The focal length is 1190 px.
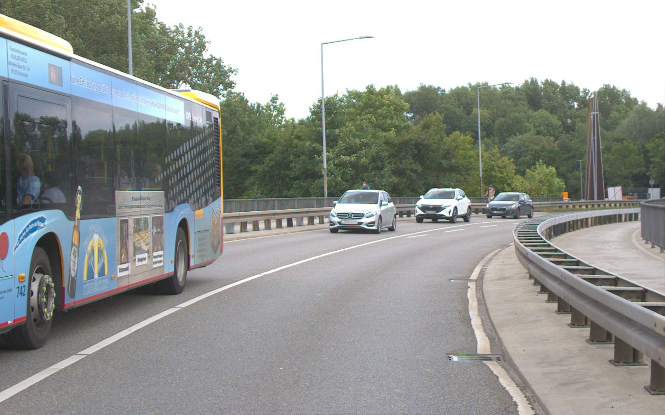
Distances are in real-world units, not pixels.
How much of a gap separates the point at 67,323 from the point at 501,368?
428 cm

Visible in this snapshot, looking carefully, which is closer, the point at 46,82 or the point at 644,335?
the point at 644,335

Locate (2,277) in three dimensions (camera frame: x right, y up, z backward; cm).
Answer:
(-269, -61, -977)

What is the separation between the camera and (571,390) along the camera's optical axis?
8773mm

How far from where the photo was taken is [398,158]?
3149 inches

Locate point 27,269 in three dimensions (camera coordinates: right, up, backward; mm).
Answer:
(-2618, -567, -10267)

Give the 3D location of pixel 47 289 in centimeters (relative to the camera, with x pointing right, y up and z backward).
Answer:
(-259, -78, -1084)

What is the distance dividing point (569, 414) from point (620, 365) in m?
1.83

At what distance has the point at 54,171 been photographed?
11.4 m

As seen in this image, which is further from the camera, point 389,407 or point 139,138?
point 139,138

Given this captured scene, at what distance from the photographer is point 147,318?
13.7 metres

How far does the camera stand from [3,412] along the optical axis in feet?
25.6

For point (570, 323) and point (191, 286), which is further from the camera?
point (191, 286)

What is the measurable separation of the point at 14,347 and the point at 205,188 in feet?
25.0

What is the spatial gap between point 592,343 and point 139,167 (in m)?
8.42

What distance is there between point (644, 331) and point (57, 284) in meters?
5.81

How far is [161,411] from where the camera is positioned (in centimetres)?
814

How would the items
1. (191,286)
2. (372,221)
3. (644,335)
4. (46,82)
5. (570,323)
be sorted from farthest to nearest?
(372,221) → (191,286) → (570,323) → (46,82) → (644,335)

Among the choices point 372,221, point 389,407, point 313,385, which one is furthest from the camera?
point 372,221

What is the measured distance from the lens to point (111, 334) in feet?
40.1

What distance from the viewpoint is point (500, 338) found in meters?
12.4

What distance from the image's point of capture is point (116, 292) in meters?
13.1

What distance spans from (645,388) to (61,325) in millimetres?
5586
